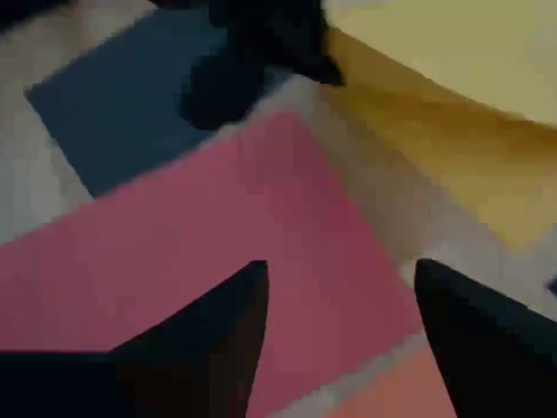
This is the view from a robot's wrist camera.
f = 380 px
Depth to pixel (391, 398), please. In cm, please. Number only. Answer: 23.6
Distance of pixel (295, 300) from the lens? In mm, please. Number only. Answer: 276
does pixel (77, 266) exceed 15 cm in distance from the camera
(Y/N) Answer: Y.
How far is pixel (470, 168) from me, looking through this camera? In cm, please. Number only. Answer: 29.3
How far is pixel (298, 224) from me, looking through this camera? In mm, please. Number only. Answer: 302
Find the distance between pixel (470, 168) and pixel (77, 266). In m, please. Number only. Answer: 0.336
